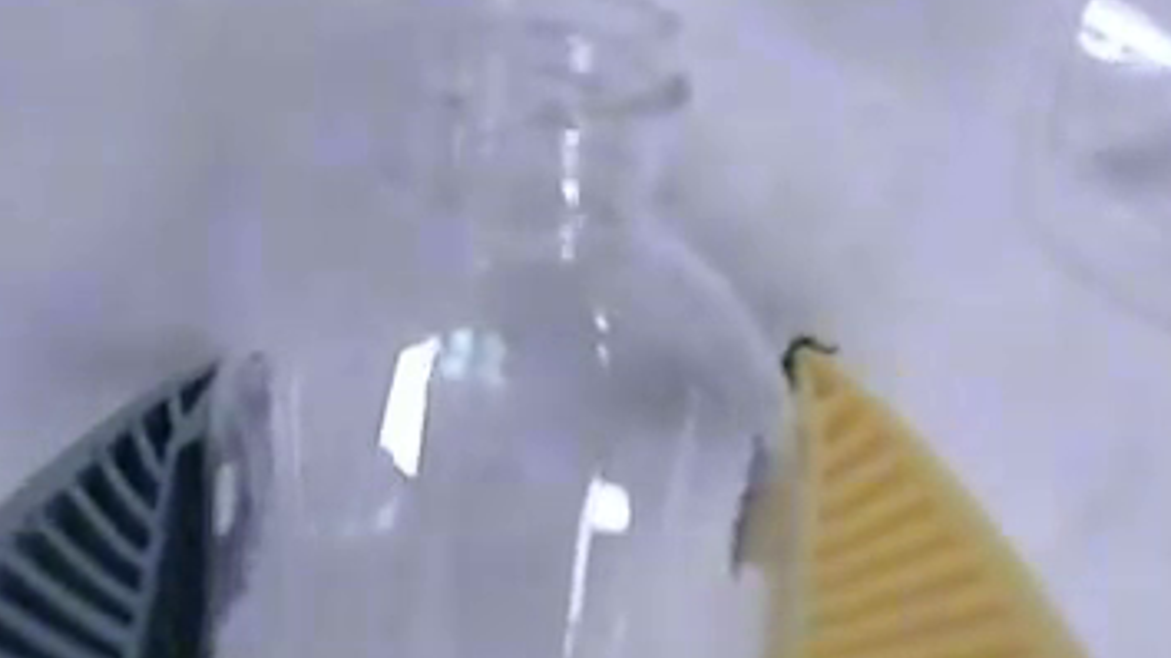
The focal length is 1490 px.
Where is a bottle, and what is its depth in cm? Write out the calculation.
Location: (497, 428)
Opposite edges: (218, 465), (756, 498)
Apparent size = √((756 - 218)² + (498 - 465)²) = 539 px
Physical size ≈ 4.7 cm
Distance = focal length · physical size / apparent size = 1490 · 4.7 / 539 = 13.0 cm
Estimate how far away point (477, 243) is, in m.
0.13
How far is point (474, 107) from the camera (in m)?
0.13
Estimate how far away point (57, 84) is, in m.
0.12
